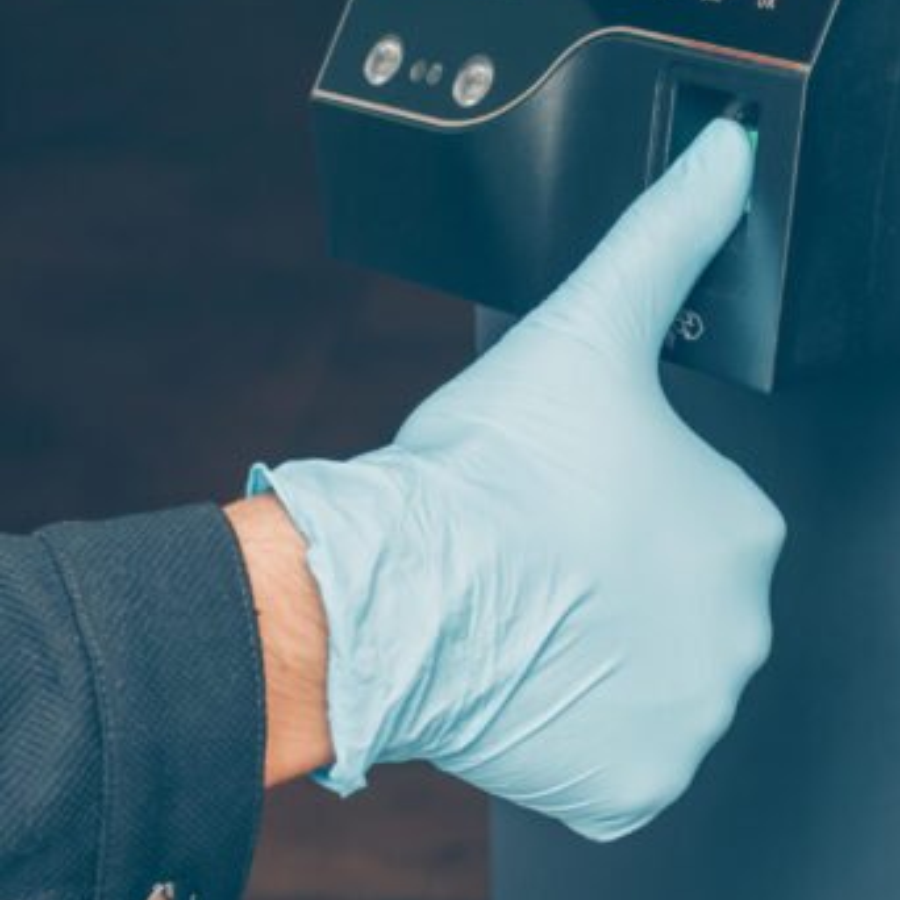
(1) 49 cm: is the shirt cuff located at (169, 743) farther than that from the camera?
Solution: yes
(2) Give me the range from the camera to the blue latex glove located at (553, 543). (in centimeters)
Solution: roughly 91.5 cm
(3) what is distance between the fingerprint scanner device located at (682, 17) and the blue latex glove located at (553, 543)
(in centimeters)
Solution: roughly 12.7 cm
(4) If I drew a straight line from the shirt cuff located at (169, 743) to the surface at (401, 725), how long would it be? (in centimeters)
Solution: roughly 6.3 cm
